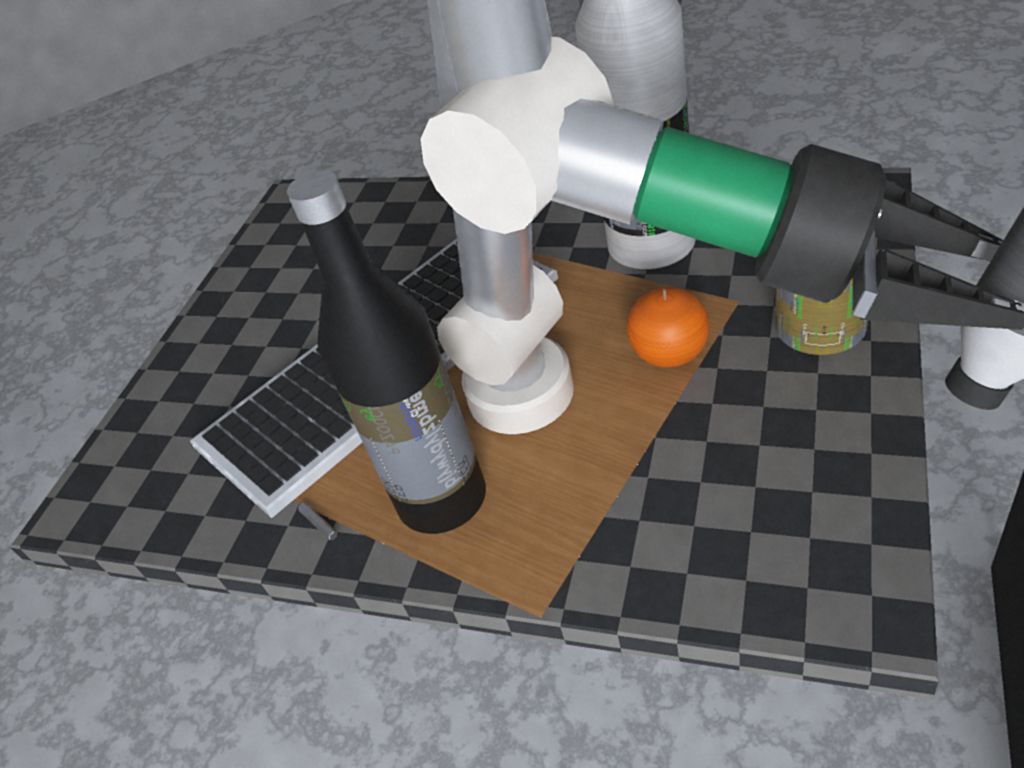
<question>From the camera's point of view, is the spot at (866, 363) or the bottle located at (388, 370) farther away?</question>
<answer>The spot at (866, 363).</answer>
<question>From the camera's point of view, is the spot at (213, 353) or the spot at (44, 215) farther away?</question>
<answer>The spot at (44, 215).</answer>
<question>From the camera's point of view, is the spot at (787, 337) or the spot at (393, 220) farther away?</question>
<answer>The spot at (393, 220).</answer>
<question>Along the viewing direction, how far away is the spot at (611, 539)?</question>
<answer>~67.2 centimetres.</answer>
<question>I need to know if the spot at (564, 447) is closer than 100 centimetres to the camera. Answer yes or no.</question>
<answer>Yes.</answer>
